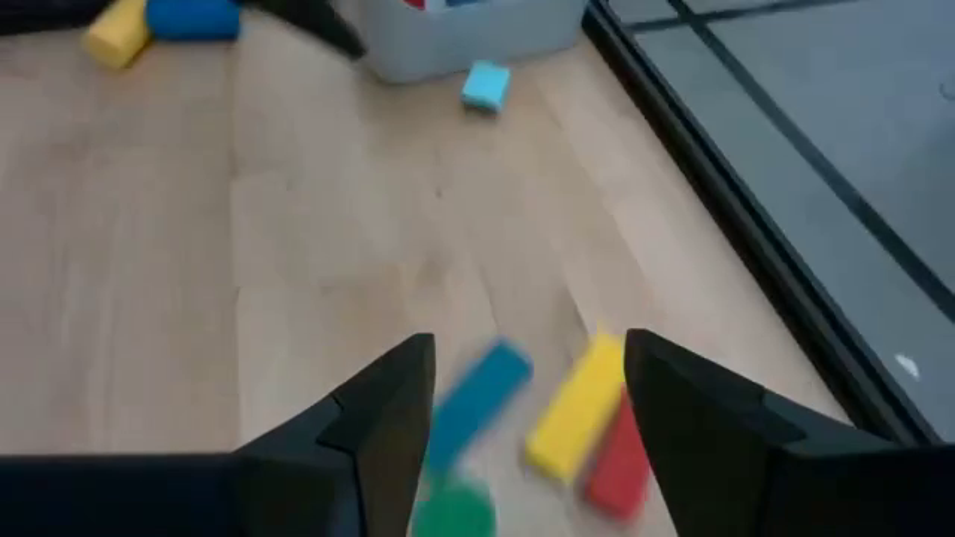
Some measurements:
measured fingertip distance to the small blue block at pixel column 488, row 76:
306 mm.
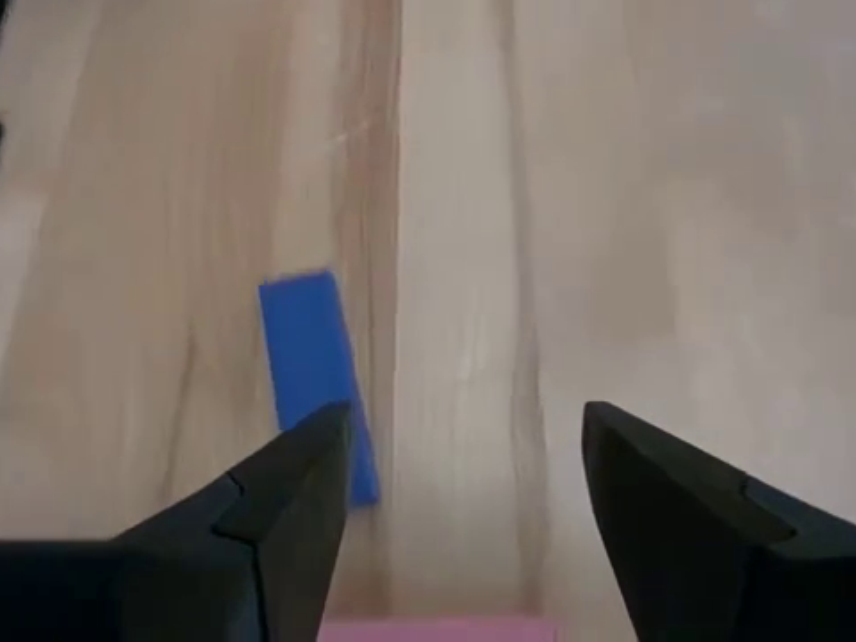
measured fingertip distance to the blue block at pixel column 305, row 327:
90 mm.
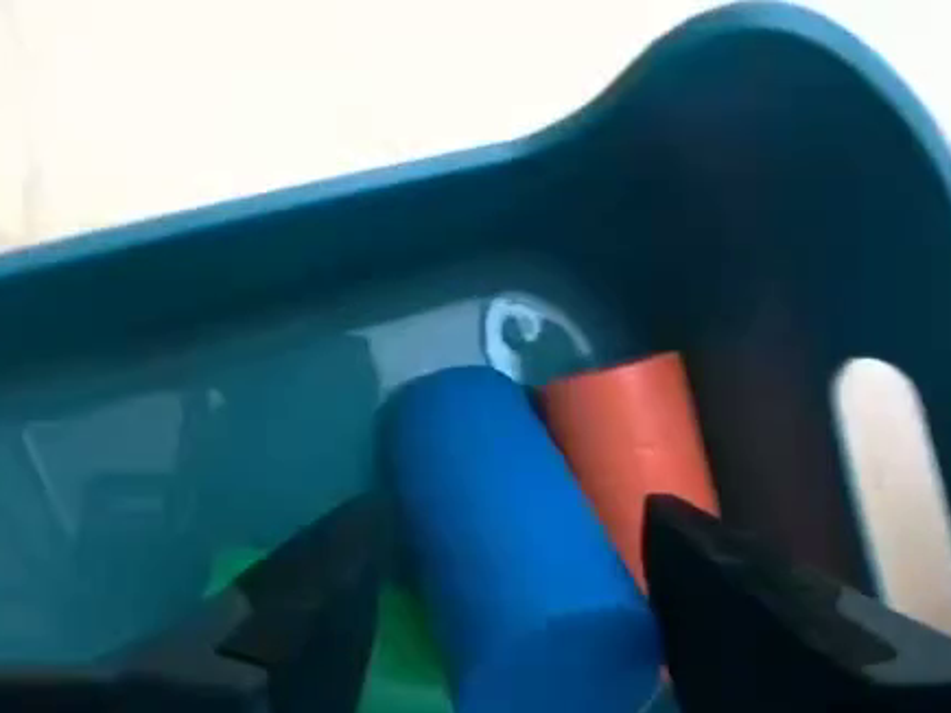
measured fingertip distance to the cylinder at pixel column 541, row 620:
22 mm.
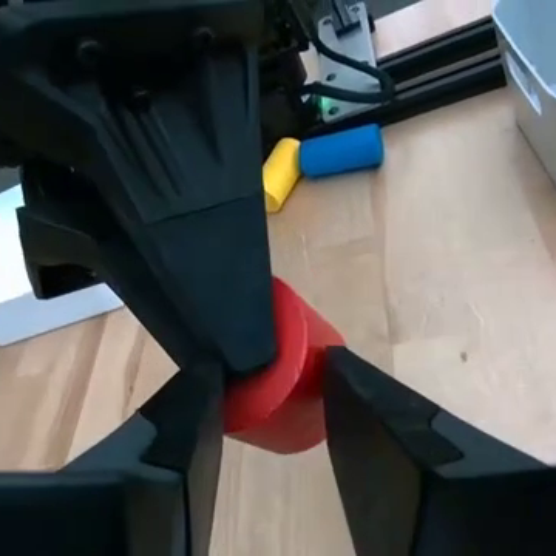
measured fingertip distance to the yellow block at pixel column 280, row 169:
333 mm.
